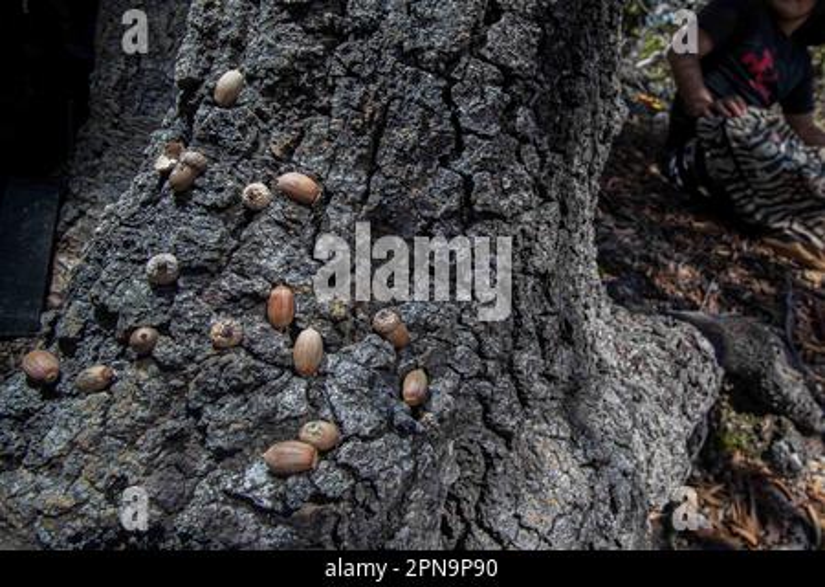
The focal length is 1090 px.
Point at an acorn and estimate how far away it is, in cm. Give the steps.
Pixel: (290, 457)
Opposite edges: (264, 459), (316, 455)
Size in the image = √((316 - 264)² + (459 - 455)²) = 52 px
Real size ≈ 3.1 cm
Depth = focal length · real size / size in the image = 1090 · 3.1 / 52 = 65.0 cm
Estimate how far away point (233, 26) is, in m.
0.683
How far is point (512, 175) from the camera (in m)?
0.700
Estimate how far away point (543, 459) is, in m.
0.723
